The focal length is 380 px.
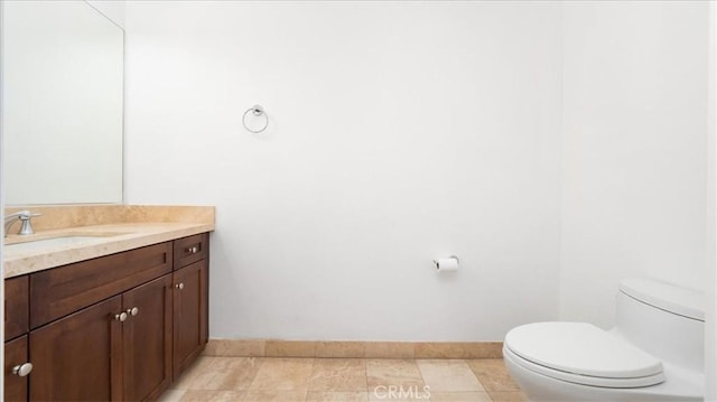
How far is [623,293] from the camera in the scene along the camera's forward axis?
154 centimetres

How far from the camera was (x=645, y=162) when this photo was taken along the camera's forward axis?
164 cm

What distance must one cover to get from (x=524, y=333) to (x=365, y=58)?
64.3 inches

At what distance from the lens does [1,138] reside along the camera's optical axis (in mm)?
566

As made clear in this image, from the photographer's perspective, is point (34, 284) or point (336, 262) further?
point (336, 262)

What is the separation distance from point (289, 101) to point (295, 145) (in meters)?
0.25

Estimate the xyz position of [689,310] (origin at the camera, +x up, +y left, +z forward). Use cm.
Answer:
(-37, -111, 127)

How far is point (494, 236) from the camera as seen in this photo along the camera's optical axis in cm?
220

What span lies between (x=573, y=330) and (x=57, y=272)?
1.78 m

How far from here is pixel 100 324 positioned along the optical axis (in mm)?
1251

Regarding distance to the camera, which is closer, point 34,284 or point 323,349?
point 34,284

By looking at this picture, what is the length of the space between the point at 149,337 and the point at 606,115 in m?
2.32

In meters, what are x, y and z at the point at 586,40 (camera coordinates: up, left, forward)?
(0.85, -1.22, 2.02)

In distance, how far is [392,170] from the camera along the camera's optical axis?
2189 millimetres

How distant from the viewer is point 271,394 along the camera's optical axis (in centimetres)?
178

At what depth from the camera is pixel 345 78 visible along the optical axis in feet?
7.18

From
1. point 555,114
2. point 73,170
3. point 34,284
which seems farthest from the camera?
point 555,114

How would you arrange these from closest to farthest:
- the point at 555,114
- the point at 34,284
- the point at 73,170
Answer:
the point at 34,284 < the point at 73,170 < the point at 555,114

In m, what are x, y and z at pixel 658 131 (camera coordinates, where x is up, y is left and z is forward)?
(0.29, -1.25, 1.58)

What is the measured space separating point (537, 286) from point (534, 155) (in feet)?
2.51

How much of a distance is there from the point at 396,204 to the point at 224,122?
110 centimetres

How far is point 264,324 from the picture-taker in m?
2.20
